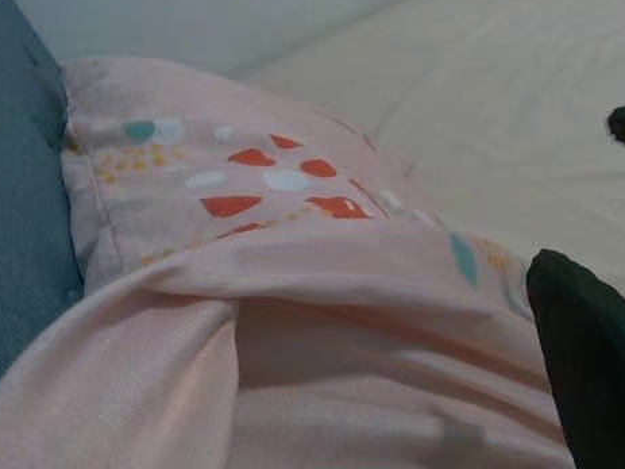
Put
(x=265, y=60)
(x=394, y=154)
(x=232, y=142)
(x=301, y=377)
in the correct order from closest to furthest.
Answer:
(x=301, y=377)
(x=232, y=142)
(x=394, y=154)
(x=265, y=60)

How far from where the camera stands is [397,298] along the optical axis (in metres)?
0.17

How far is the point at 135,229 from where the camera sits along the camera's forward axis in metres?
0.26

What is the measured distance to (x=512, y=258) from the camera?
268mm

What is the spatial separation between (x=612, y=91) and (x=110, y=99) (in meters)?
0.58

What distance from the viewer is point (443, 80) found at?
762mm

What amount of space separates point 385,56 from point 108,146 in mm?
593

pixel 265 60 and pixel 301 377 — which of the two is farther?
pixel 265 60

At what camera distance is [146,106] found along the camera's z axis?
39.7 cm

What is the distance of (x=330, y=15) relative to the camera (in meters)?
0.92

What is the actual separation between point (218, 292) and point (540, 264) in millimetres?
80

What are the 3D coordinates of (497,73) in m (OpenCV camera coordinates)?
(0.257, -0.224, 0.740)

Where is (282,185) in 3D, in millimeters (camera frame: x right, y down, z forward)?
(-15, -25, 283)

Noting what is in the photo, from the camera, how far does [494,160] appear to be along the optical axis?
621 mm

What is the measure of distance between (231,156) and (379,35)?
663 millimetres

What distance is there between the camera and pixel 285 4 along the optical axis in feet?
2.89

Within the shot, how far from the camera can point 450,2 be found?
0.92 m

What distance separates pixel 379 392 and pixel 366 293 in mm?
30

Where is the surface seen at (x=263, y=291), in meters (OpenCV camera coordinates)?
(-0.013, 0.015, 0.150)

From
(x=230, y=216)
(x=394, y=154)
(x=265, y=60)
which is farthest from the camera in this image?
(x=265, y=60)

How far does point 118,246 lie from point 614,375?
0.22 metres

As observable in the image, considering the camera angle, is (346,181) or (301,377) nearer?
(301,377)

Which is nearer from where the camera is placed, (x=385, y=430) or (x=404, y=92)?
(x=385, y=430)
